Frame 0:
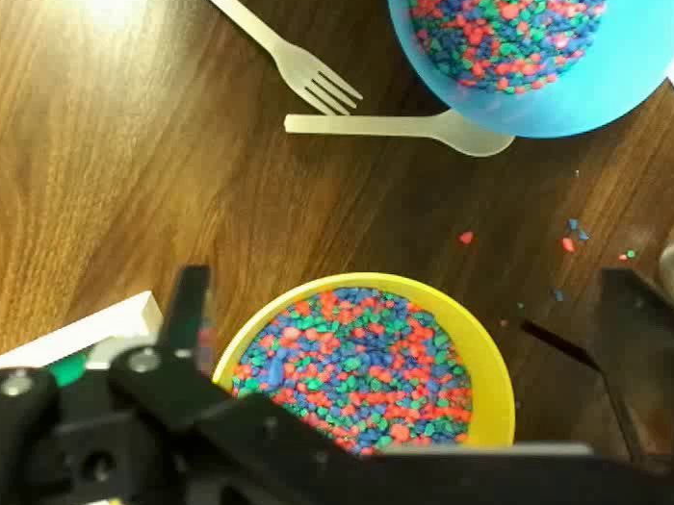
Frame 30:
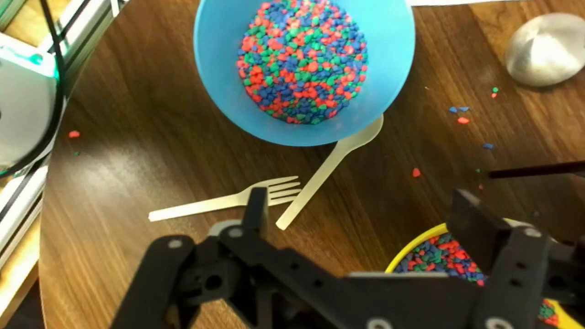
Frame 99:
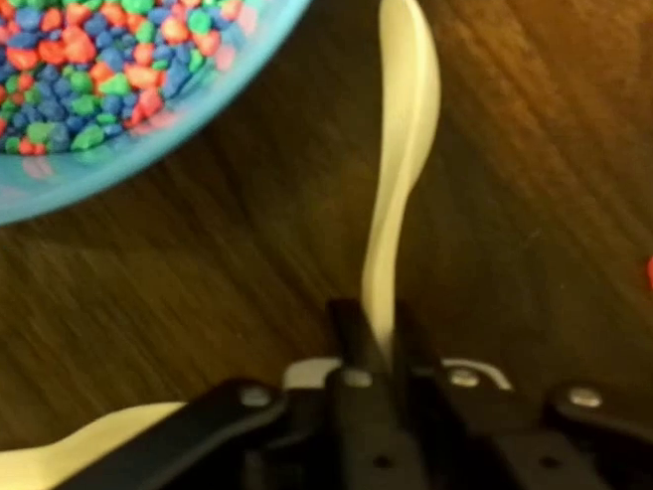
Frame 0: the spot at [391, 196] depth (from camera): 18 in.
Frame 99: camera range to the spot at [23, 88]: 7 in.
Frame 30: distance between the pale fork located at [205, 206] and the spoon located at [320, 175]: 5 in.
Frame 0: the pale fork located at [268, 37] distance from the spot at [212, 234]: 5 in.
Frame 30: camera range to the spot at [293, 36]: 12 in.
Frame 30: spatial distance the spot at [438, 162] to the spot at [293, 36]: 7 in.
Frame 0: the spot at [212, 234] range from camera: 17 in.
